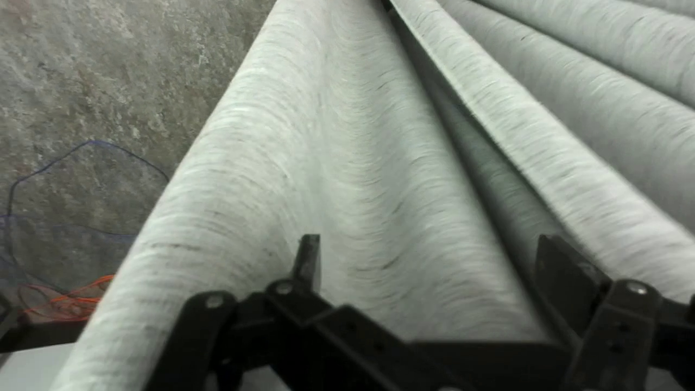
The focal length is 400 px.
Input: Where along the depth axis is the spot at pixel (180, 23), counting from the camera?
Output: 136.7 cm.
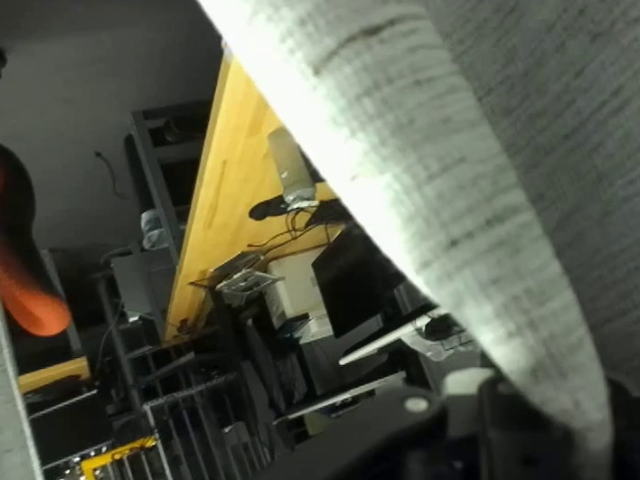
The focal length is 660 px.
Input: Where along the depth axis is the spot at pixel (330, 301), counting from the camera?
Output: 328.9 cm.
